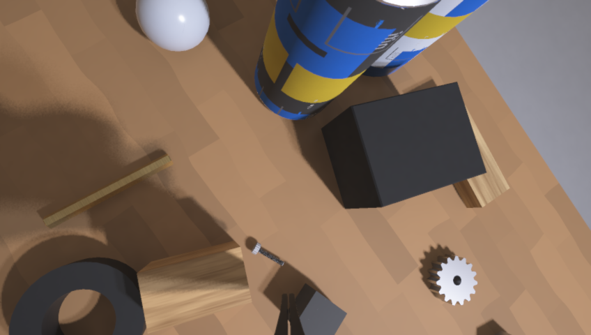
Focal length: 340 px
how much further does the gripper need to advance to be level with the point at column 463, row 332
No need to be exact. 2 in
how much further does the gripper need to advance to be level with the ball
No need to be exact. 2 in
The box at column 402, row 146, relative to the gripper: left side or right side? right
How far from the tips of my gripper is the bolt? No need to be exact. 2 in
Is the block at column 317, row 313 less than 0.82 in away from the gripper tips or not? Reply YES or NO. NO
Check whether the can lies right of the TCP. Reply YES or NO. YES
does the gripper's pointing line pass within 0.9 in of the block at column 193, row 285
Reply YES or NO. NO
